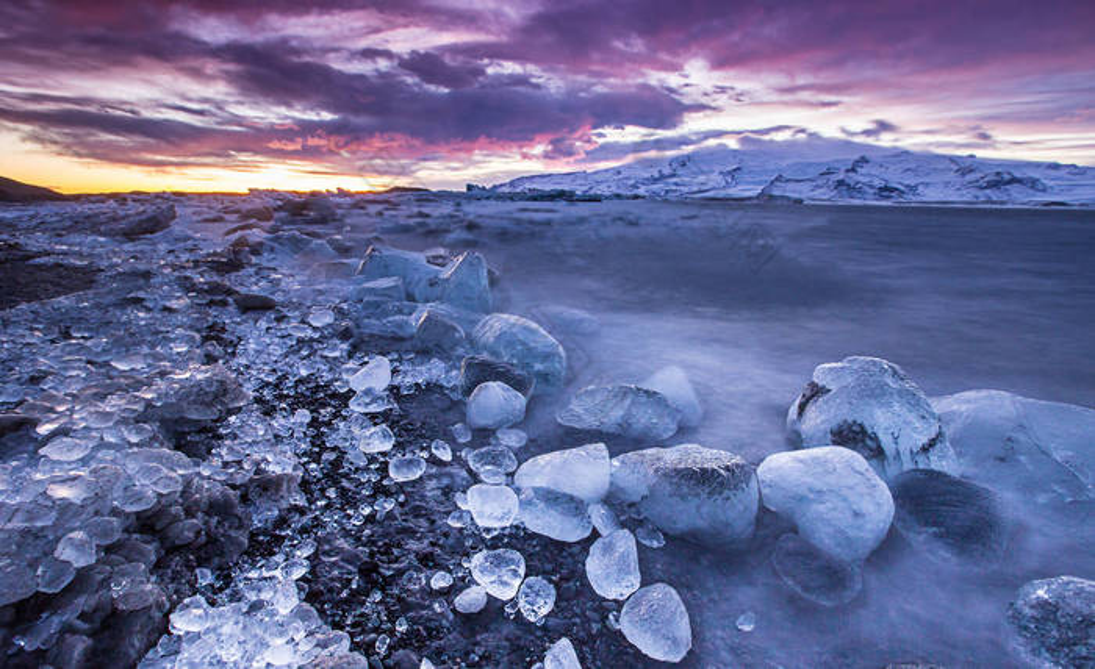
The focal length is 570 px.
1. Tell me how long the dark rock near (x=948, y=515) is, end to end. Use metres.
0.37 meters
2. What is the true length of the ice chunk near (x=870, y=416), not its size in pixels? Use metres.
0.55 meters
3. Give me the range from the camera to the ice chunk near (x=870, y=416). Use metres.
1.92 meters
4. How far off is the dark rock near (x=948, y=515) from whoever took this picture? Use metres.
1.67 meters
